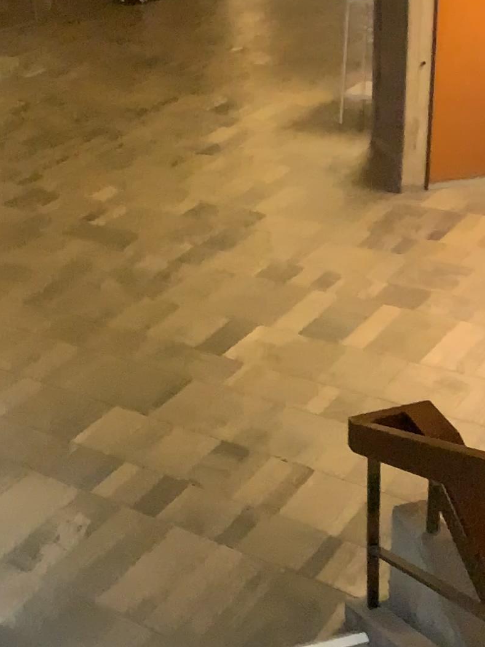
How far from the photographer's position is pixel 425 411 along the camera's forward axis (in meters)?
3.34

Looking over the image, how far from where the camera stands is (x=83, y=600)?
411cm

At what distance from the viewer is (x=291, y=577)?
13.7 feet

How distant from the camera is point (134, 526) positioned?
15.0 feet

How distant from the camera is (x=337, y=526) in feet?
14.6

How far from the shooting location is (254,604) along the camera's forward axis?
4.02 metres
